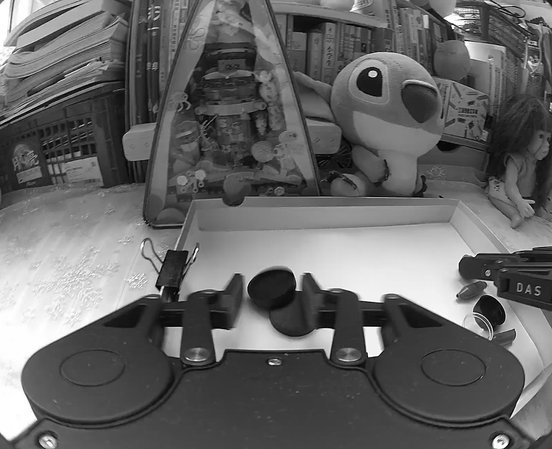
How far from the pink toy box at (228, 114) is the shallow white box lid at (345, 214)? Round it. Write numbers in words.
fourteen centimetres
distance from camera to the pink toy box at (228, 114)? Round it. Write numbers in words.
twenty-one centimetres
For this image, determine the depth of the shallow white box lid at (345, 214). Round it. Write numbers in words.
twenty-four centimetres
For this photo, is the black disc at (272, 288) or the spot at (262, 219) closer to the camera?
the black disc at (272, 288)
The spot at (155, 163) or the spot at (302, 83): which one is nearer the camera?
the spot at (155, 163)
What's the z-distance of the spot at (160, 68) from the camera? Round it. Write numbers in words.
twenty-five centimetres
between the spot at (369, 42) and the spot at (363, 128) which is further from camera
the spot at (369, 42)
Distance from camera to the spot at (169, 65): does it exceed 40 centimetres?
no
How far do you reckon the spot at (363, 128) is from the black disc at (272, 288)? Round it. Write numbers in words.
eighteen centimetres
